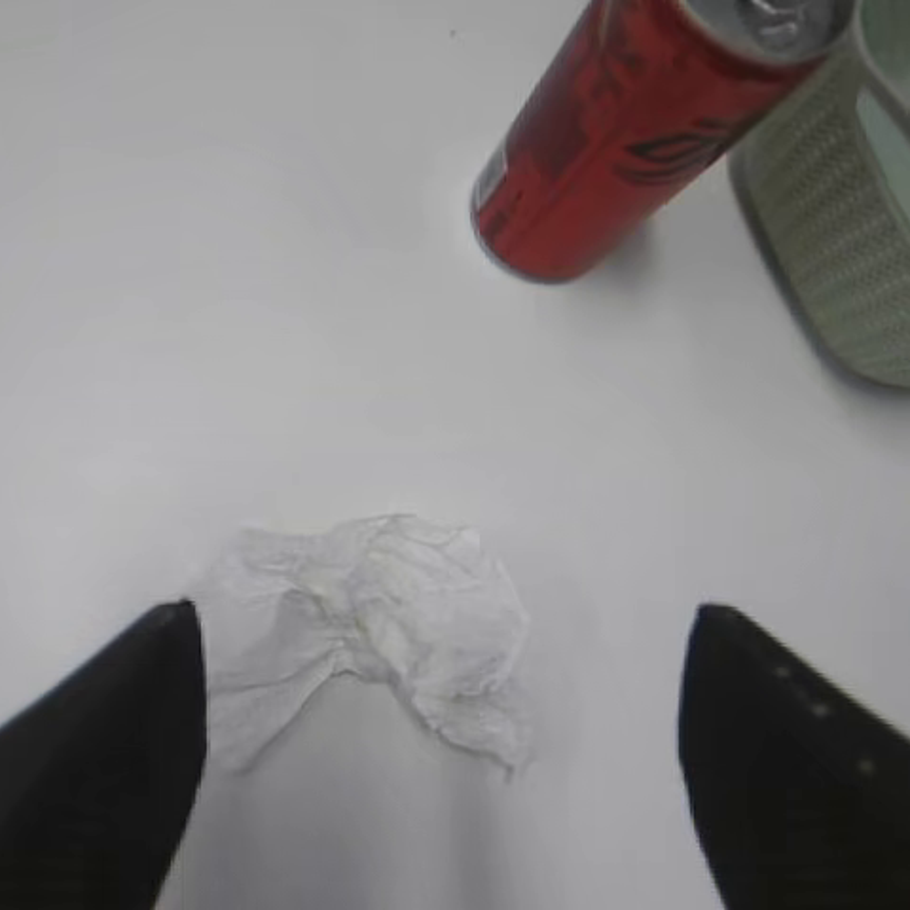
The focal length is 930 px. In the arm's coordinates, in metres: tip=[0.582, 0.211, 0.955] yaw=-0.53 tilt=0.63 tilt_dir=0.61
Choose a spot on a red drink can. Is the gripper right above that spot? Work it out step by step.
Red drink can: at (656, 84)
Spot straight below the gripper: (267, 646)
Error right in the image: about 0.073 m
Error up in the image: about 0.137 m
Image right, in the arm's axes = (cos(yaw), sin(yaw)) = (cos(-0.53), sin(-0.53)) = (0.863, -0.506)
Image up, in the arm's axes = (-sin(yaw), cos(yaw)) = (0.506, 0.863)
Move = error right * image right + error up * image up = 0.073 * (0.863, -0.506) + 0.137 * (0.506, 0.863) = (0.132, 0.081) m
Target = tip + move = (0.582, 0.211) + (0.132, 0.081) = (0.714, 0.292) m
Length of the move = sqrt(0.132^2 + 0.081^2) = 0.155 m
Lined up (within 0.02 m)? 0.155 >= 0.02, so no
